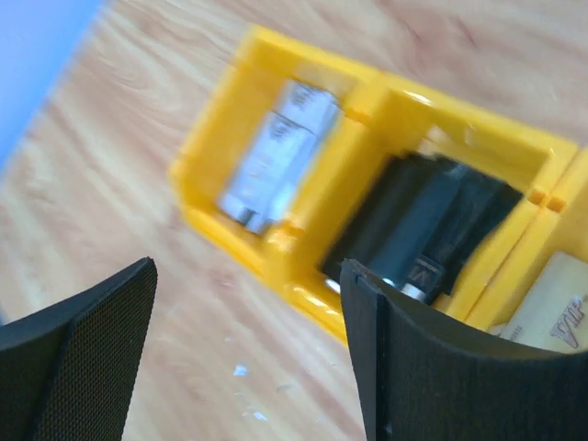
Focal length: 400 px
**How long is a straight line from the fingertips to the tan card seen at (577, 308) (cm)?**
22.8cm

